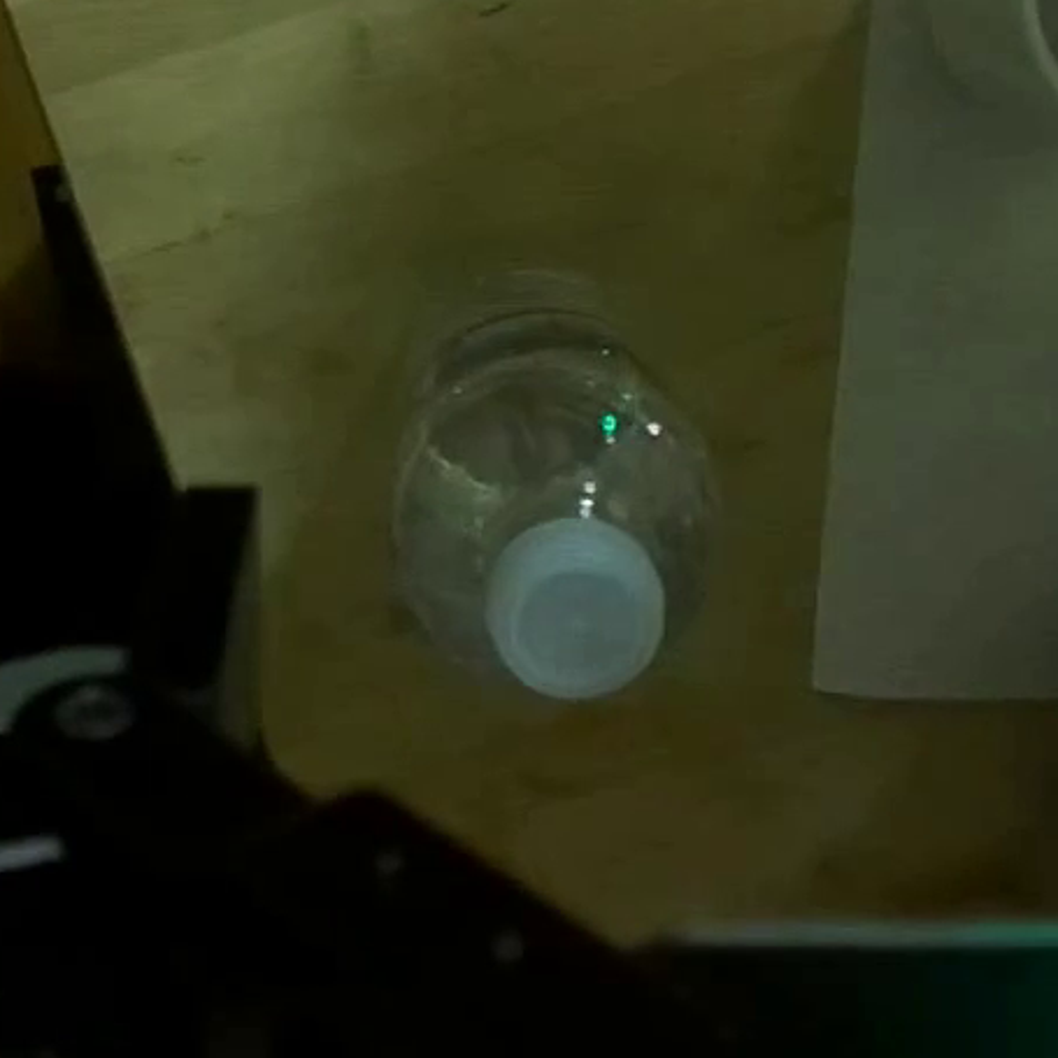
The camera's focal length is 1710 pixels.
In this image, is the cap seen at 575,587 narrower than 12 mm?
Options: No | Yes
No
